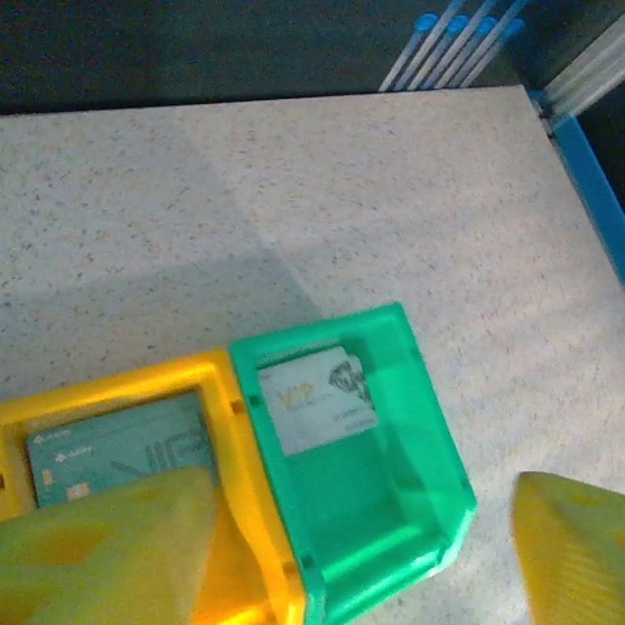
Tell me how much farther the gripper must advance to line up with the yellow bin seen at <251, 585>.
131 millimeters.
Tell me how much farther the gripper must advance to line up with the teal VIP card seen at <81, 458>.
151 millimeters.
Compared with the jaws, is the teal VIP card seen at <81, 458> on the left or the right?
Left.
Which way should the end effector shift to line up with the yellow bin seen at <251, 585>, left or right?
Left.
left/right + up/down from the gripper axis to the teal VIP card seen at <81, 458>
Left 163 millimeters and down 136 millimeters.
